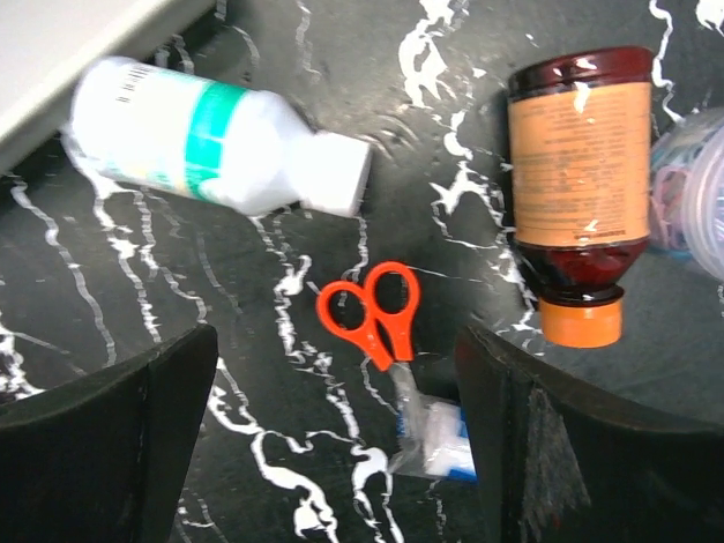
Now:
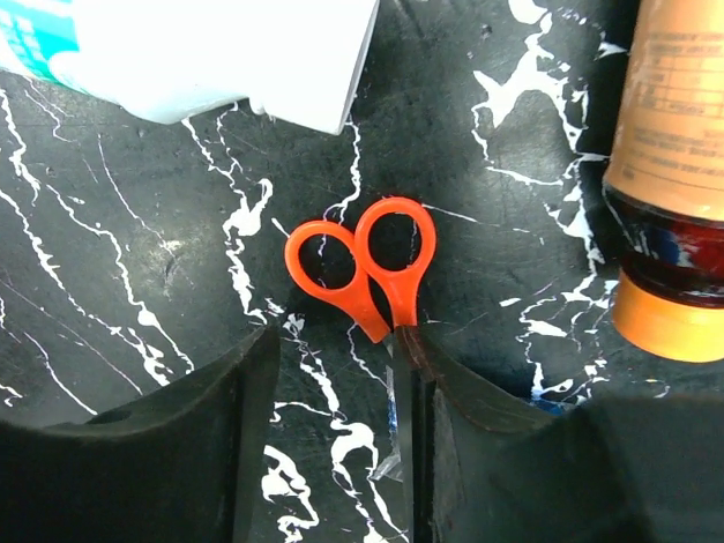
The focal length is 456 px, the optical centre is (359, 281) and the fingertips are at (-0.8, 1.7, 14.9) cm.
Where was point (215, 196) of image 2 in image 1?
[271, 268]
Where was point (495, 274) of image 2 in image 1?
[463, 313]
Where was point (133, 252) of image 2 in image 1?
[214, 311]
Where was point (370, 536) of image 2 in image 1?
out of view
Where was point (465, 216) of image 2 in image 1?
[437, 273]
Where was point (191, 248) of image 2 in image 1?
[252, 307]
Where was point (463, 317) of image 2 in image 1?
[445, 348]
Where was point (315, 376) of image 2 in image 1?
[339, 405]
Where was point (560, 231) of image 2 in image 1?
[501, 279]
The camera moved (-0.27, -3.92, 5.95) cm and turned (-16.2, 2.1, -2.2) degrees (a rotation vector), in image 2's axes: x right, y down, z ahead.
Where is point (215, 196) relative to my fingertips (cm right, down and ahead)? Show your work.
In image 1: (271, 268)
Lens distortion: small
Corrected for the turn = (271, 268) rotated by (16.2, -2.1, 2.2) degrees = (252, 130)
Disparity in y = 130 - 196 = -66 px
Pixels from centre = 130 - 281 = -151 px
Depth = (focal length * move down - pixels from centre * move ahead) / disparity = (456 * (-3.92) - (-151) * 5.95) / (-66) = (-1787.52 - (-898.45)) / (-66) = -889.07 / (-66) = 13.5 cm
Right of the camera = (x - centre x) * depth / focal length = (215 - 359) * 13.5 / 456 = -4.3 cm
Down from the camera = (y - centre y) * depth / focal length = (196 - 281) * 13.5 / 456 = -2.5 cm
From the fingertips = (right, down, depth) - fingertips = (-4.3, -2.5, 13.5) - (-0.8, 1.7, 14.9) = (-3.5, -4.2, -1.4) cm
Would closing now pinch that exact spot? no
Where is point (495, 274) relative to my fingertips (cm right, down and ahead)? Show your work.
In image 1: (463, 313)
Lens distortion: small
Corrected for the turn = (463, 313) rotated by (16.2, -2.1, 2.2) degrees = (448, 187)
Disparity in y = 187 - 274 = -87 px
Pixels from centre = 187 - 281 = -94 px
Depth = (focal length * move down - pixels from centre * move ahead) / disparity = (456 * (-3.92) - (-94) * 5.95) / (-87) = (-1787.52 - (-559.3)) / (-87) = -1228.22 / (-87) = 14.1 cm
Right of the camera = (x - centre x) * depth / focal length = (495 - 359) * 14.1 / 456 = 4.2 cm
Down from the camera = (y - centre y) * depth / focal length = (274 - 281) * 14.1 / 456 = -0.2 cm
From the fingertips = (right, down, depth) - fingertips = (4.2, -0.2, 14.1) - (-0.8, 1.7, 14.9) = (5.0, -1.9, -0.8) cm
Would closing now pinch that exact spot? no
